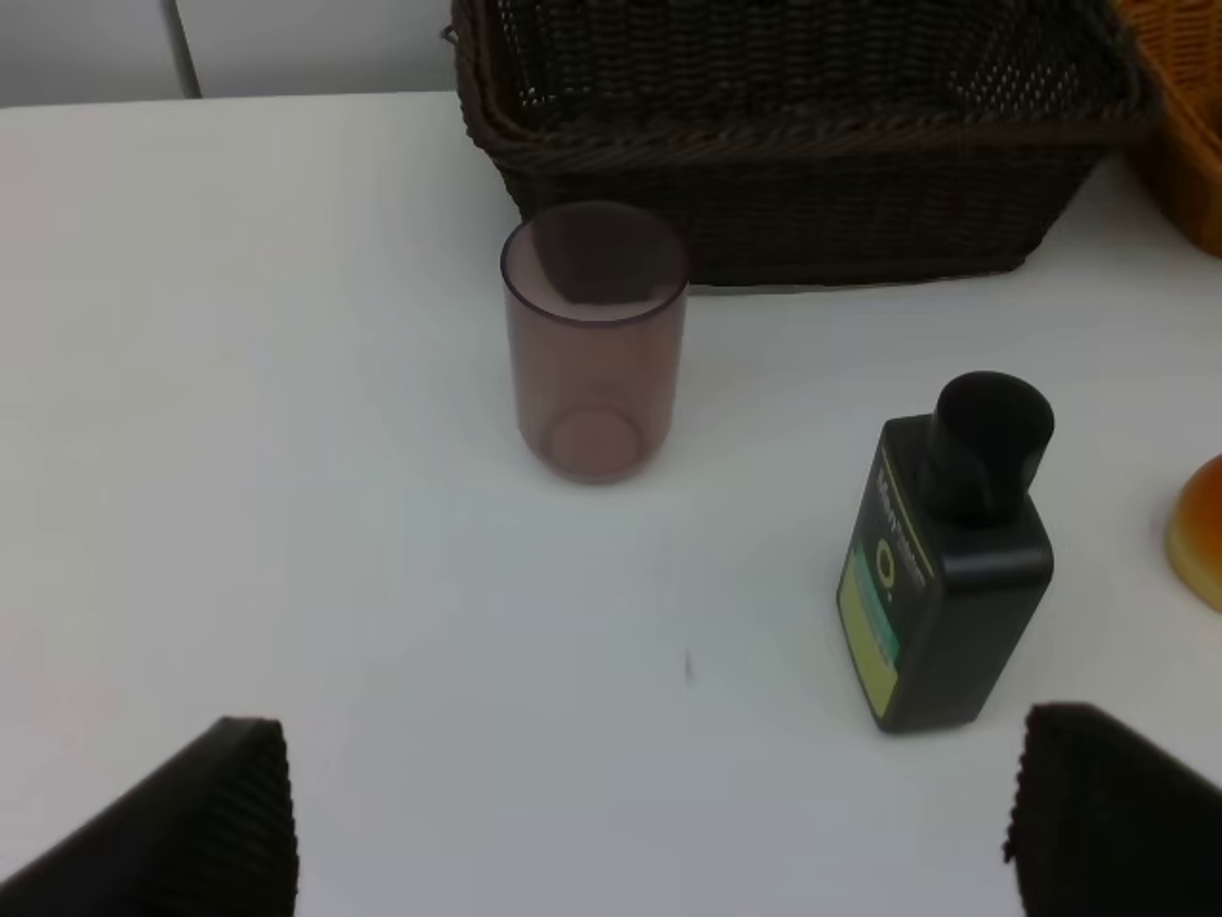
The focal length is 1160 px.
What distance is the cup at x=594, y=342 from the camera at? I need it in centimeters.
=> 40.3
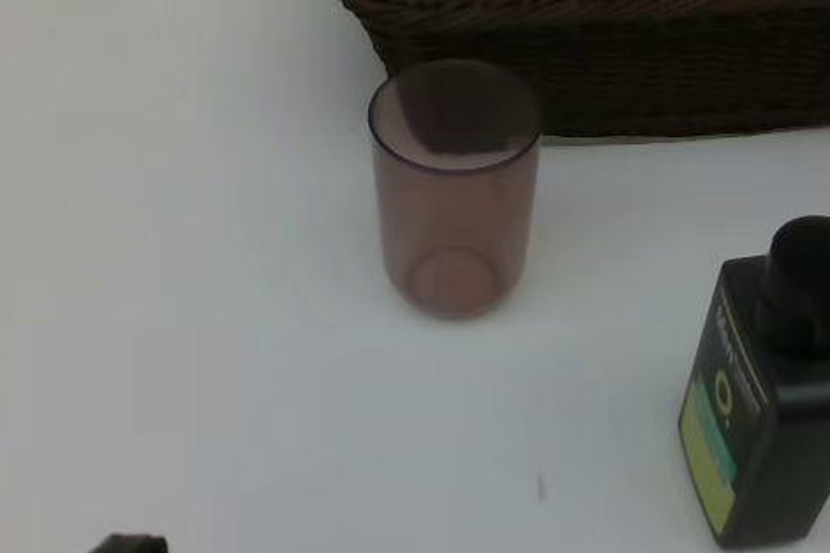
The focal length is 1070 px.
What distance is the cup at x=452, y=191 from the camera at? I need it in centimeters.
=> 40.4
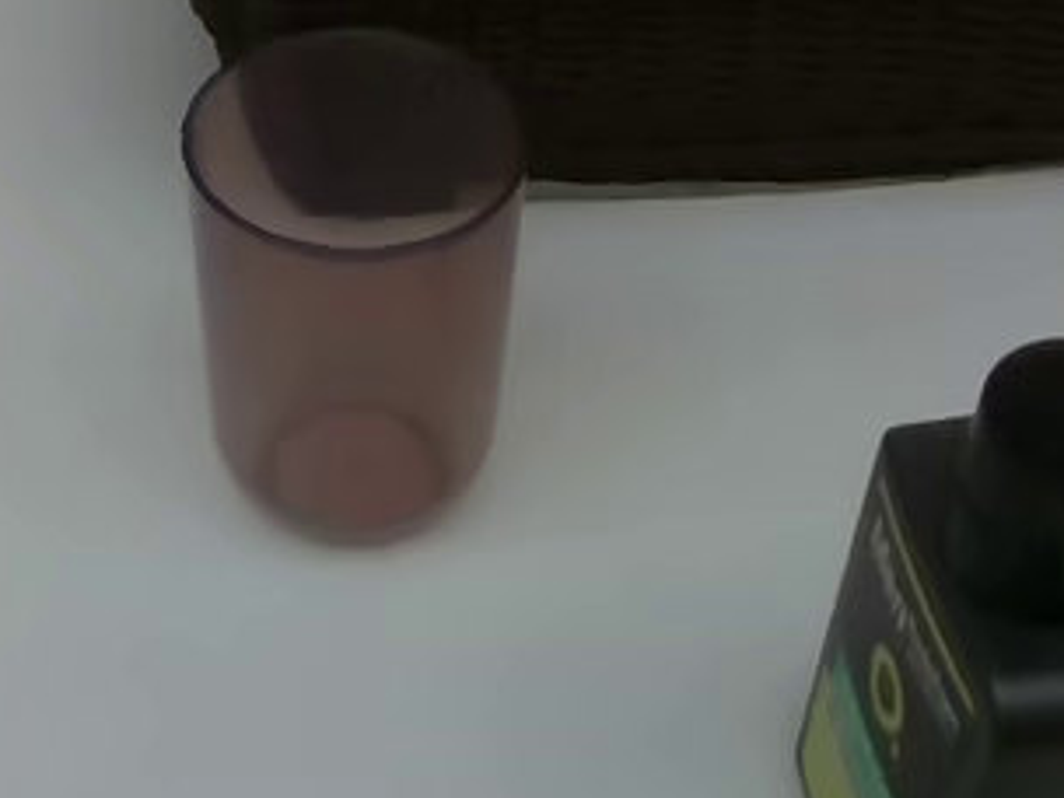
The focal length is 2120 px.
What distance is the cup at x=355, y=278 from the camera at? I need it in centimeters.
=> 40.3
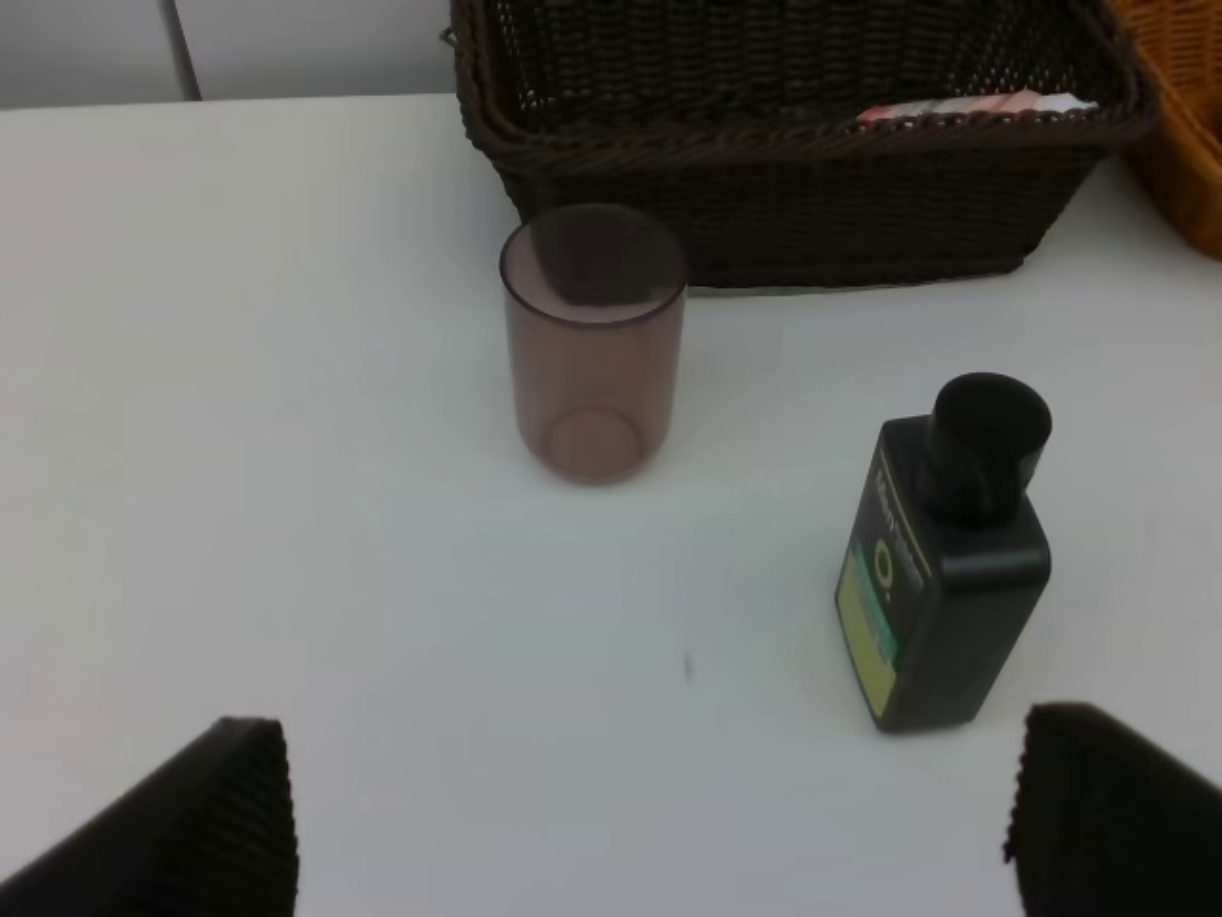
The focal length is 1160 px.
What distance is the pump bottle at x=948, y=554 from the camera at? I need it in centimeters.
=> 33.3
